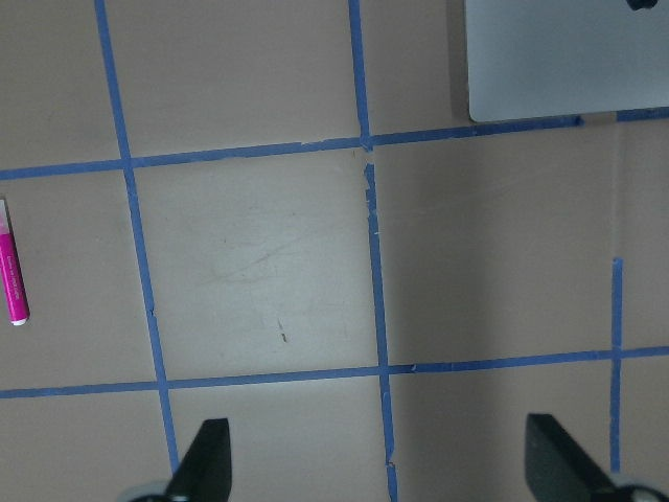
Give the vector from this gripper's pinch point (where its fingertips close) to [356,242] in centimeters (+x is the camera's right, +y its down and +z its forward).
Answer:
(0.8, -6.9, 33.2)

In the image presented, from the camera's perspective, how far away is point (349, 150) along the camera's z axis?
475mm

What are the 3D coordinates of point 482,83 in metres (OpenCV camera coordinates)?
(0.136, -0.159, 0.453)

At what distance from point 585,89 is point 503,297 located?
212 millimetres

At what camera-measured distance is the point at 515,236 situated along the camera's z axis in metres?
0.485

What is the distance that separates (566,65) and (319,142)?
0.785 feet

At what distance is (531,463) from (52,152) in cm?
51.5

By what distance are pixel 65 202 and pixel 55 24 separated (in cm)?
17.1

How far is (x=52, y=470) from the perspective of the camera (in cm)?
55.7

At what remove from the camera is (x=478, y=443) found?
1.737 ft

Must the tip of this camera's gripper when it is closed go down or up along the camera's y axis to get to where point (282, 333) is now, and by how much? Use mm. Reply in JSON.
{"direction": "down", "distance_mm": 28}

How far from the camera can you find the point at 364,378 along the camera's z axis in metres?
0.520

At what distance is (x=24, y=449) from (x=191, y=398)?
210 mm

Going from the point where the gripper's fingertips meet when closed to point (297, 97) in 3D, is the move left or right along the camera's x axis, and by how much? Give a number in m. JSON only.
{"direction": "left", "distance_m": 0.051}

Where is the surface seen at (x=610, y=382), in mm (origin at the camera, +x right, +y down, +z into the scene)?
(288, 136, 510)

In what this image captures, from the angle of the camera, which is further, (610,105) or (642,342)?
(642,342)

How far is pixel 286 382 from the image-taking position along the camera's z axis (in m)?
0.525

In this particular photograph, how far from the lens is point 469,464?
1.753ft

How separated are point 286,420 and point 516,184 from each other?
0.347 meters

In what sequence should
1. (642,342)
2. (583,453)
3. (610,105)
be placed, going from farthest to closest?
(642,342), (610,105), (583,453)

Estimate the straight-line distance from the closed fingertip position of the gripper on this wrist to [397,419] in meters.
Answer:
0.392

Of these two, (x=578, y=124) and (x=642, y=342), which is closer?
(x=578, y=124)

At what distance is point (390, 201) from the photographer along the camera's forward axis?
0.483 metres

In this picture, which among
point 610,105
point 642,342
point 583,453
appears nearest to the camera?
point 583,453

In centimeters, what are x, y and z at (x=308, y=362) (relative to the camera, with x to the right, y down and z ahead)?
(-3.0, 11.7, 52.0)

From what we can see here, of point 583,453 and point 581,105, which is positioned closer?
point 583,453

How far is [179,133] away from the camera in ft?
1.573
